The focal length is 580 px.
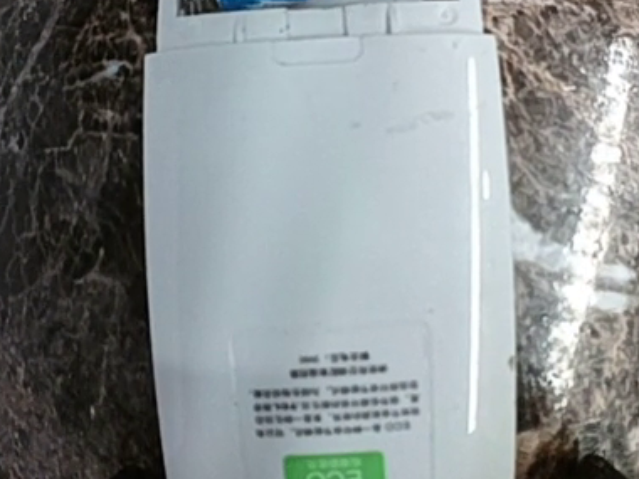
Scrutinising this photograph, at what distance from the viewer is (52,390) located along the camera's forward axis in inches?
4.04

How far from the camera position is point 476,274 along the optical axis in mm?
80

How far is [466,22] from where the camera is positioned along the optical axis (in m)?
0.082

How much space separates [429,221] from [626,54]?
54 millimetres

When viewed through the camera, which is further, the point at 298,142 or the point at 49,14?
the point at 49,14

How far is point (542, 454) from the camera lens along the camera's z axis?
97mm

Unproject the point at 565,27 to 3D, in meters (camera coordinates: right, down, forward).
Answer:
(0.045, -0.039, 0.094)

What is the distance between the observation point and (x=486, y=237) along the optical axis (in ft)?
0.262

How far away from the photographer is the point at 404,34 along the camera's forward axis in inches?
3.14

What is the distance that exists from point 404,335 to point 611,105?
0.190 ft

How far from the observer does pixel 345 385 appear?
0.081 meters

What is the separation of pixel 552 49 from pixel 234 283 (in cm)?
6.9

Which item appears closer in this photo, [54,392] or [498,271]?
[498,271]

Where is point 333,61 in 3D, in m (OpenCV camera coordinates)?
(0.002, -0.026, 0.081)

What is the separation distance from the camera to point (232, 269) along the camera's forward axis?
0.269 feet

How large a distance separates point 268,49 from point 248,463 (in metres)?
0.061

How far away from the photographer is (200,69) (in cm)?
8.2

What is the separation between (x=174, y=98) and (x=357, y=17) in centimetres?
3.0

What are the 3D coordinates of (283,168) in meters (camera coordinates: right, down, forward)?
(-0.005, -0.010, 0.081)

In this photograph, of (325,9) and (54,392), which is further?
(54,392)

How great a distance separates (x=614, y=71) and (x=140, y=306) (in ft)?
0.319
